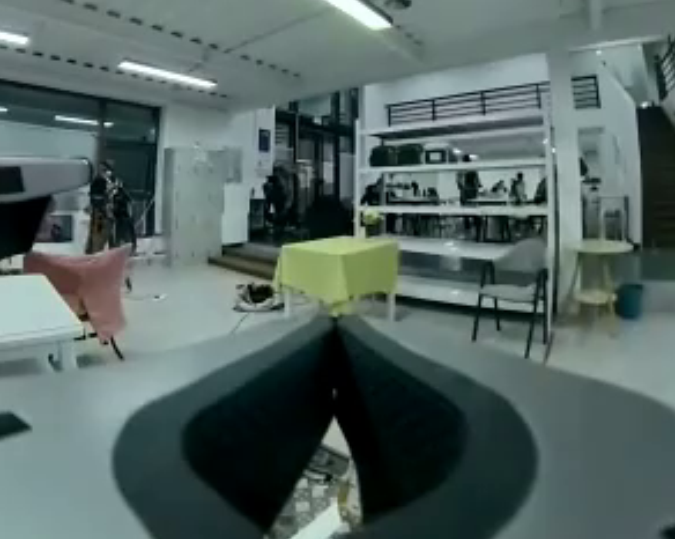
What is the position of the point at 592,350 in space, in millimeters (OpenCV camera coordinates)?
(1773, 684, 2263)

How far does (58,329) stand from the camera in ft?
3.007

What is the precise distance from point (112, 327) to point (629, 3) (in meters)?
4.805

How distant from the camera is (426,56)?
3.349m

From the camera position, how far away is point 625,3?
1928 mm

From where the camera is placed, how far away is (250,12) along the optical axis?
2476mm

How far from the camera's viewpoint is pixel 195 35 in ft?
9.558

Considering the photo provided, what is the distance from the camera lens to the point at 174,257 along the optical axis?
510.9cm

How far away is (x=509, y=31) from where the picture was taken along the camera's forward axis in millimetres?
2718

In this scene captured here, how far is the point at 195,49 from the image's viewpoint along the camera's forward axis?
10.370 ft

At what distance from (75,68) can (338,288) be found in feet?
15.135

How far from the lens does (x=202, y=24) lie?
2653 mm

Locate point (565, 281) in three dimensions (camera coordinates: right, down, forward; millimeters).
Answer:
(1945, 205, 2801)

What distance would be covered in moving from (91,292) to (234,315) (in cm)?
158.7

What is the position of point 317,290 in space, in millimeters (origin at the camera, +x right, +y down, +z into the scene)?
(-138, 150, 2552)
